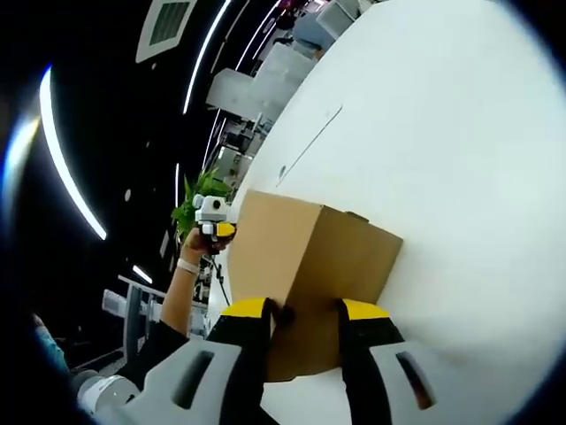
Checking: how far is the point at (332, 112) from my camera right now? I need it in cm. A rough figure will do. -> 35 cm.
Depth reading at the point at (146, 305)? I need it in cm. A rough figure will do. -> 182 cm.
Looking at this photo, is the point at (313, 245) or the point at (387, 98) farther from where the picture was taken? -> The point at (387, 98).
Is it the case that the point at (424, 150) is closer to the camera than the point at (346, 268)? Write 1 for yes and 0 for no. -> 0
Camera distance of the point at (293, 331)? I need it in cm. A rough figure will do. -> 10 cm.
